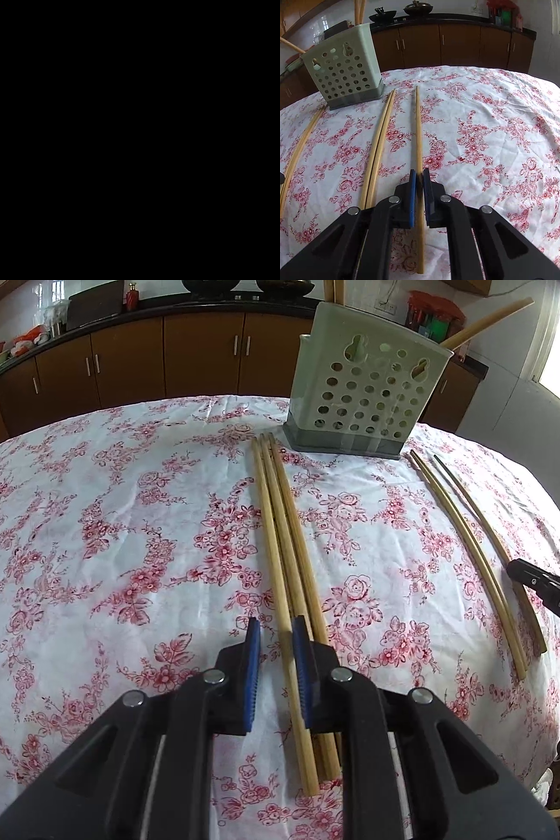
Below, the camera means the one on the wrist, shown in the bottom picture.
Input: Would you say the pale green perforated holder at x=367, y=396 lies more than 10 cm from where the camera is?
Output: Yes.
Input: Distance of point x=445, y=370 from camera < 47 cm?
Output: No.
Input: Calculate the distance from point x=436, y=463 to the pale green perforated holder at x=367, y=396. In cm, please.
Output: Roughly 16 cm.
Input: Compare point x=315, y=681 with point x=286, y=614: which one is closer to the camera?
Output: Point x=315, y=681.
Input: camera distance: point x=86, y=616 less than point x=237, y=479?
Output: Yes.
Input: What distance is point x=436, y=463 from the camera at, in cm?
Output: Roughly 28 cm.
